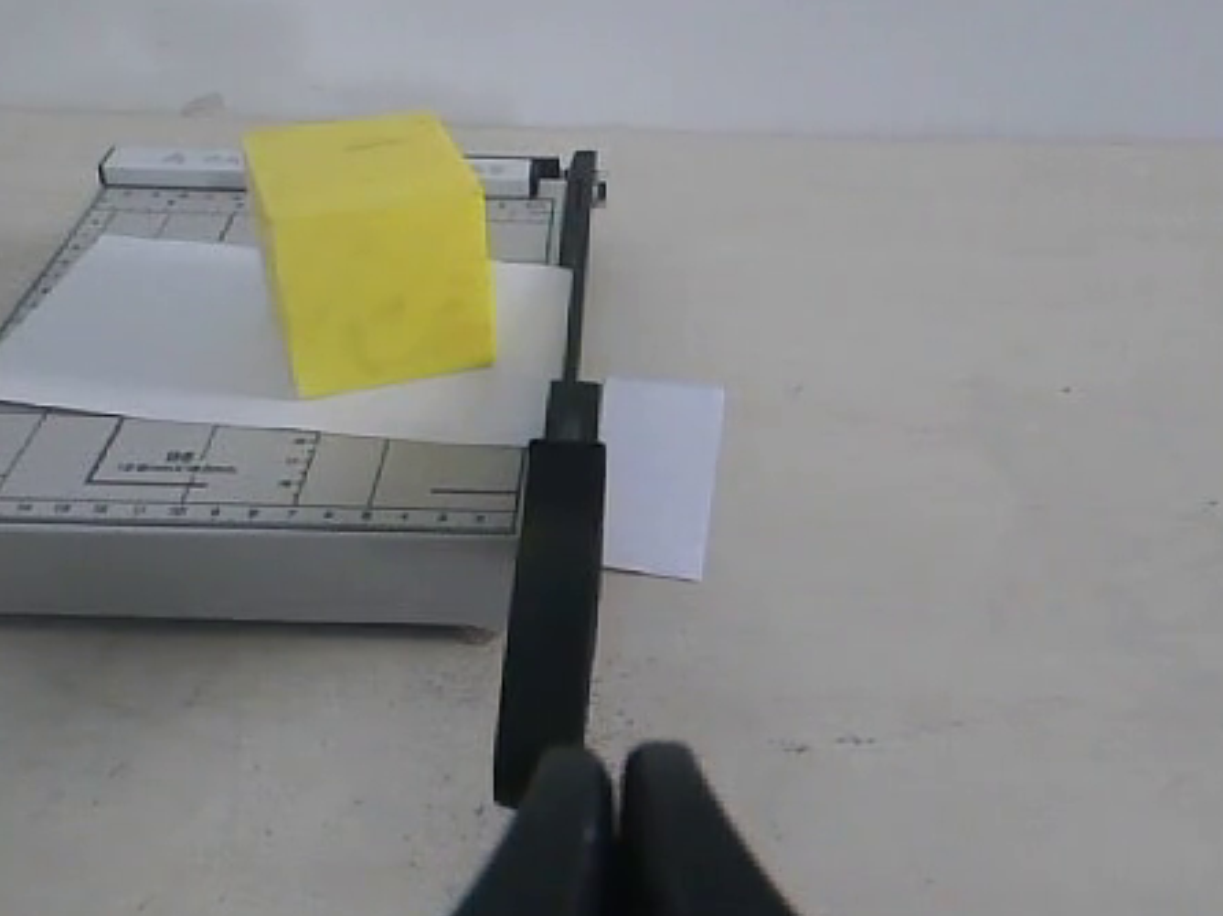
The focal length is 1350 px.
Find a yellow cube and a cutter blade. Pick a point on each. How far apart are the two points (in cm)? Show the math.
Yellow cube: pixel (374, 250), depth ≈ 38.4 cm
Cutter blade: pixel (560, 467), depth ≈ 32.7 cm
Offset in the image plane ≈ 8.3 cm
Depth offset = 38.4 - 32.7 = 5.7 cm
Distance = √(offset in the image plane² + depth offset²) = √(8.3² + 5.7²) = 10.1 cm
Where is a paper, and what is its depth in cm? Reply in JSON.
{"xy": [138, 333], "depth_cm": 43.3}
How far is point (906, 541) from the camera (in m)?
0.41
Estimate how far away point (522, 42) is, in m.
0.64
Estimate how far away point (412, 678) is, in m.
0.36
